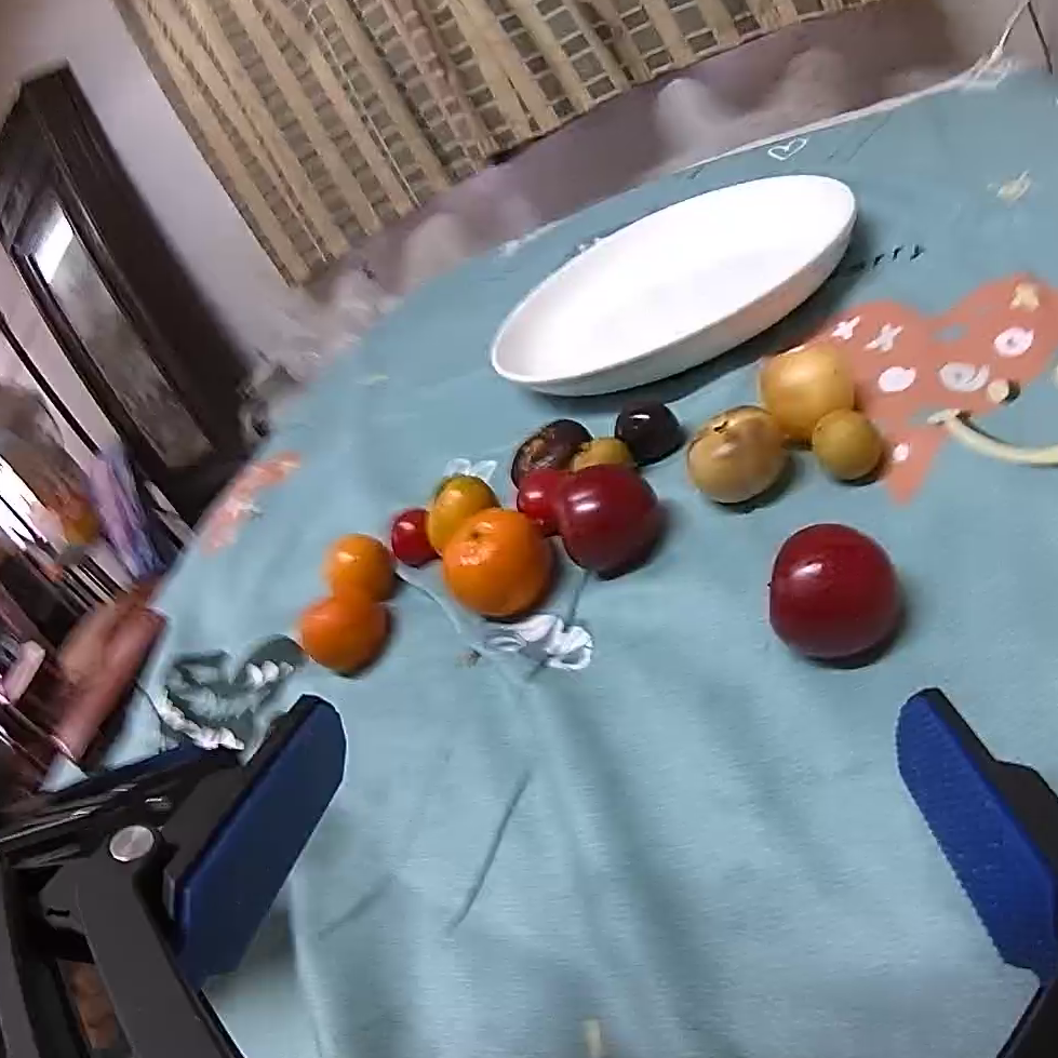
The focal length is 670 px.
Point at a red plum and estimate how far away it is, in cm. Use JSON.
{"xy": [834, 593], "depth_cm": 17.0}
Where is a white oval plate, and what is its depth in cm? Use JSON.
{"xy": [678, 285], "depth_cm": 44.2}
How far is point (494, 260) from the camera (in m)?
0.776
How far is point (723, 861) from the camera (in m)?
0.154
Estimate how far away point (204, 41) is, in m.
0.949
